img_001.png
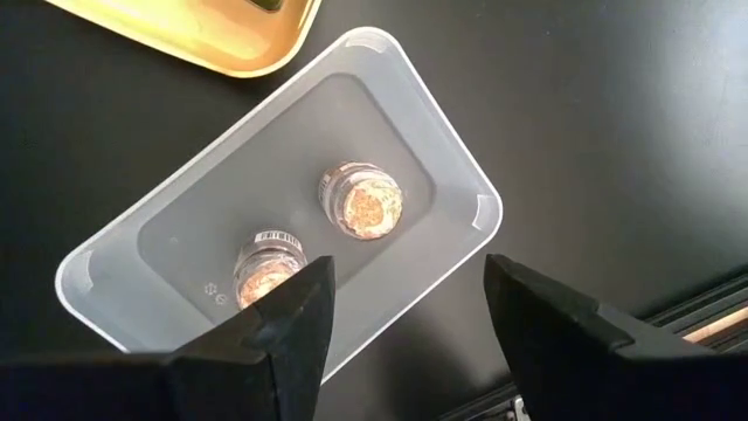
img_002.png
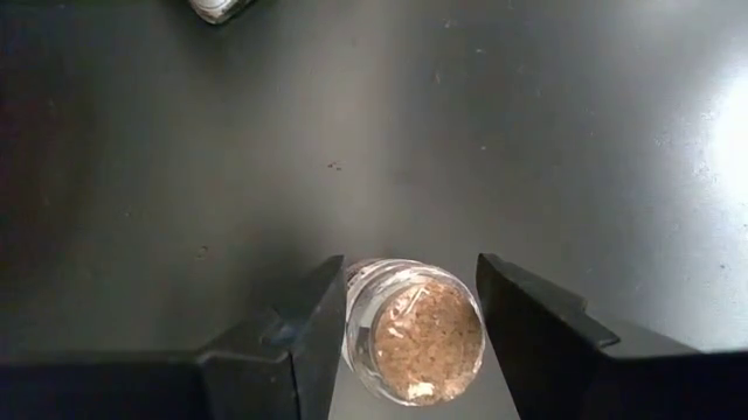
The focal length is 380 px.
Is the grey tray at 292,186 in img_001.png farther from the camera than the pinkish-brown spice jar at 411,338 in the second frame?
Yes

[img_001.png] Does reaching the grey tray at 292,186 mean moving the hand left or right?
Left

